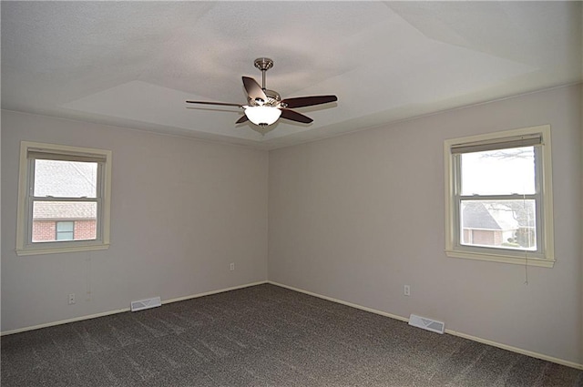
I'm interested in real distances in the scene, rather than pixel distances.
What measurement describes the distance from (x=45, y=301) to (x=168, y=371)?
2.17 m

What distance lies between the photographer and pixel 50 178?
4.15m

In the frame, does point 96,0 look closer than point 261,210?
Yes

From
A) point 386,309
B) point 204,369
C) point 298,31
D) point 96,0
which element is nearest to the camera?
point 96,0

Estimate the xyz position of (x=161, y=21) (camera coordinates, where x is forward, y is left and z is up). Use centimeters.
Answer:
(232, 88, 117)

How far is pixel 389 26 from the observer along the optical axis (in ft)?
8.40

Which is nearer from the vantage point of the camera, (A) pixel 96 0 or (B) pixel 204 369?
(A) pixel 96 0

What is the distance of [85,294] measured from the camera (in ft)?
14.2

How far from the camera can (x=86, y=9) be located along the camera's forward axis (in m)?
2.04

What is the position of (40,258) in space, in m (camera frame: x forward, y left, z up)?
(4.04, 2.97, -0.77)

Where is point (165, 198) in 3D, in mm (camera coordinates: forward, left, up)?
(5070, 1872, -68)

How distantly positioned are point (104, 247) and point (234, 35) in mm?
3356

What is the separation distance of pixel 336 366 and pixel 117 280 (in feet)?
10.4

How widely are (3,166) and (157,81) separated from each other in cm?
200

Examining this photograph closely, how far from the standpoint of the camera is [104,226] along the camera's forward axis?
449cm

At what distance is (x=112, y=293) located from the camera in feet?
14.9

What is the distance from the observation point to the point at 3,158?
3.81m

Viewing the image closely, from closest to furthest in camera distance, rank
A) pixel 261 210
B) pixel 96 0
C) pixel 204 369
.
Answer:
pixel 96 0 < pixel 204 369 < pixel 261 210

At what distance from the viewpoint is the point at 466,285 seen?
147 inches

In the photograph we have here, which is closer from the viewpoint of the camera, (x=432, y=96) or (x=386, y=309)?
(x=432, y=96)

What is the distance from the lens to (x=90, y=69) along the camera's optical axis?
9.83 feet

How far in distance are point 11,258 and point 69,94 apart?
1993mm

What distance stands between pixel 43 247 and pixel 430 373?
4.39 meters
